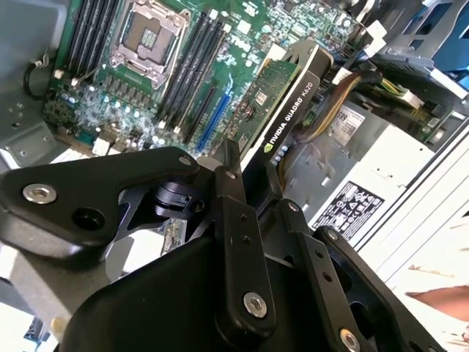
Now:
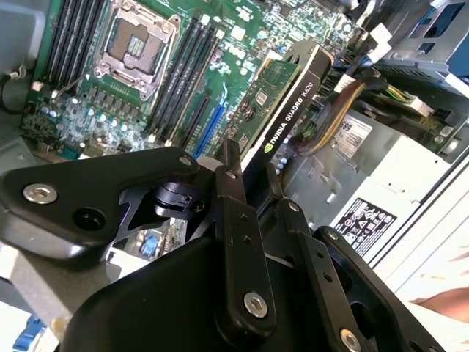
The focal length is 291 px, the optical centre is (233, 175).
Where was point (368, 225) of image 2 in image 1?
[358, 207]
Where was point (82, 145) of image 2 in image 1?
[98, 130]
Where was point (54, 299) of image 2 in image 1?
on the gripper
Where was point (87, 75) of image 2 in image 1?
[104, 65]
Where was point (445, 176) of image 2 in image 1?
[429, 163]
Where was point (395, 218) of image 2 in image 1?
[383, 201]
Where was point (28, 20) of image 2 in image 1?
[52, 13]
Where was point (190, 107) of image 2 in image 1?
[197, 96]
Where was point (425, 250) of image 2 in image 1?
[418, 238]
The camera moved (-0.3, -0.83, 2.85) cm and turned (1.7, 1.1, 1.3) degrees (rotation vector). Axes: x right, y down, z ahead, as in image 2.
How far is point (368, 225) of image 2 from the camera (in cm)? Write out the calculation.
In image 1: (358, 207)
Lens distortion: small
Without the rotation = (358, 207) rotated by (-1.7, -1.1, -1.3) degrees = (353, 213)
Disparity in x = 353 - 368 = -15 px
Pixels from centre = 353 - 233 = 120 px
Depth = (focal length * move right - pixels from centre * move ahead) / disparity = (291 * (-0.3) - 120 * 2.85) / (-15) = (-87.3 - 342) / (-15) = -429.3 / (-15) = 28.6 cm
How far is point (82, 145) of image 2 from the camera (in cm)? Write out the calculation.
In image 1: (98, 130)
Lens distortion: small
Without the rotation = (98, 130) rotated by (-1.7, -1.1, -1.3) degrees = (91, 142)
Disparity in x = 91 - 82 = 9 px, too small to triangulate
Depth ~ 36.1 cm
